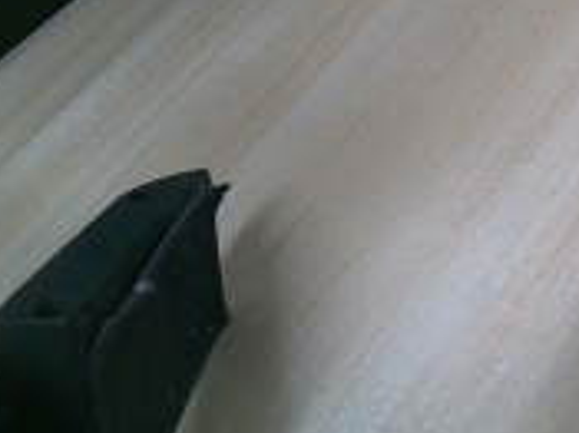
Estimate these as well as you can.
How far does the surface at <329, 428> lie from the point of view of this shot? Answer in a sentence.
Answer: It's about 3.9 in away.
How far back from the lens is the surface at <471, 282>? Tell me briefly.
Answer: Looks like 4.1 in.
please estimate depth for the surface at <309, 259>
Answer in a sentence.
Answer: That's 4.3 in.
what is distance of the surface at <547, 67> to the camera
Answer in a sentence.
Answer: The surface at <547, 67> sits about 4.7 in away.
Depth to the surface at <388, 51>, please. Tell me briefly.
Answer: About 4.9 in from the camera.
